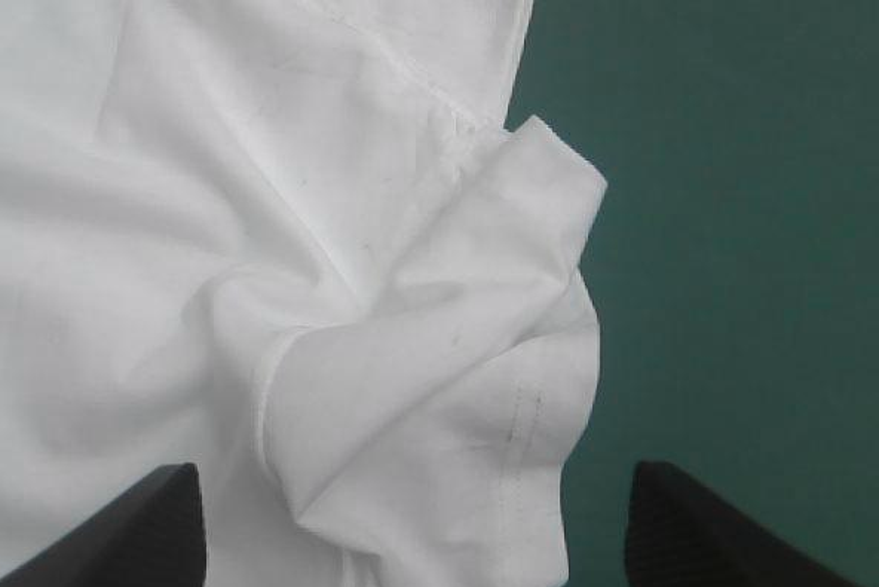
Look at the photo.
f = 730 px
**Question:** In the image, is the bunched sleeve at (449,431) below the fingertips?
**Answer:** No.

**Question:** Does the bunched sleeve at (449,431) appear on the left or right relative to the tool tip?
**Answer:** Right.

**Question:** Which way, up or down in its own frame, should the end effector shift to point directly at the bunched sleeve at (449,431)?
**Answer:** Down.

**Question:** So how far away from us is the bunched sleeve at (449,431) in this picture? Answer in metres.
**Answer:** 0.221 meters.

